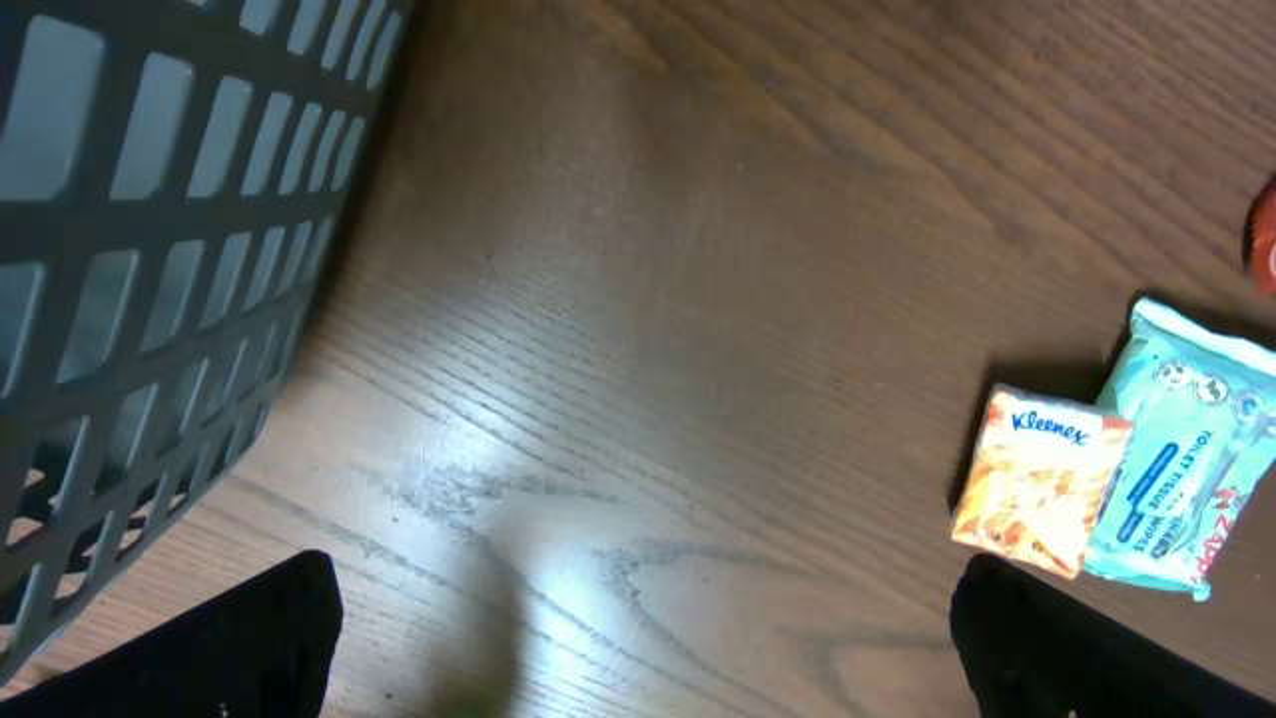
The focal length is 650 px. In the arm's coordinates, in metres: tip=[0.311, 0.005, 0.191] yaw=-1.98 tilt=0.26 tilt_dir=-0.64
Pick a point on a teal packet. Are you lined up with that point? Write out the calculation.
Teal packet: pixel (1189, 387)
Where the gripper would land: (612, 345)
Gap right in the picture ≈ 0.253 m
Gap up in the picture ≈ -0.013 m
Picture right, in the arm's axes = (cos(yaw), sin(yaw)) = (cos(-1.98), sin(-1.98)) = (-0.398, -0.917)
Picture up, in the arm's axes = (-sin(yaw), cos(yaw)) = (0.917, -0.398)
Move = gap right * picture right + gap up * picture up = 0.253 * (-0.398, -0.917) + (-0.013) * (0.917, -0.398) = (-0.113, -0.227) m
Target = tip + move = (0.311, 0.005) + (-0.113, -0.227) = (0.198, -0.222) m
Distance to move = sqrt((-0.113)^2 + (-0.227)^2) = 0.254 m
Lined up (within 0.02 m)? 0.254 >= 0.02, so no
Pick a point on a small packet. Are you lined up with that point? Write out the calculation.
Small packet: pixel (1051, 441)
Where the gripper would land: (612, 345)
Gap right in the picture ≈ 0.191 m
Gap up in the picture ≈ -0.036 m
Picture right, in the arm's axes = (cos(yaw), sin(yaw)) = (cos(-1.98), sin(-1.98)) = (-0.398, -0.917)
Picture up, in the arm's axes = (-sin(yaw), cos(yaw)) = (0.917, -0.398)
Move = gap right * picture right + gap up * picture up = 0.191 * (-0.398, -0.917) + (-0.036) * (0.917, -0.398) = (-0.109, -0.161) m
Target = tip + move = (0.311, 0.005) + (-0.109, -0.161) = (0.202, -0.156) m
Distance to move = sqrt((-0.109)^2 + (-0.161)^2) = 0.194 m
Lined up (within 0.02 m)? 0.194 >= 0.02, so no
